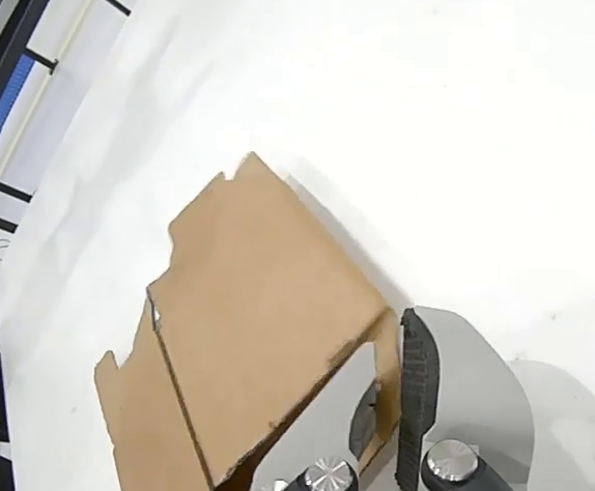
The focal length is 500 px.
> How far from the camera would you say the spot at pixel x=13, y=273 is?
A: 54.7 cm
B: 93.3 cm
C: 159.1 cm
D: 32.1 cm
A
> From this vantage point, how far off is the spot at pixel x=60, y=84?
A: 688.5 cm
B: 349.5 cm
B
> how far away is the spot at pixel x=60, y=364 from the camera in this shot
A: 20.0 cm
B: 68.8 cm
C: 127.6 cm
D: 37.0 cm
D
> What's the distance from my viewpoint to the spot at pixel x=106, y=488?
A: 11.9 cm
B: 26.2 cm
B
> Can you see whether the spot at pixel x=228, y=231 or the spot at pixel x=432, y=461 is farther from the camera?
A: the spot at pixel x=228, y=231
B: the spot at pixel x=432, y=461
A
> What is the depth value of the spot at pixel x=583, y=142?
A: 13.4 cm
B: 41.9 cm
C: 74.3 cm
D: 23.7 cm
A
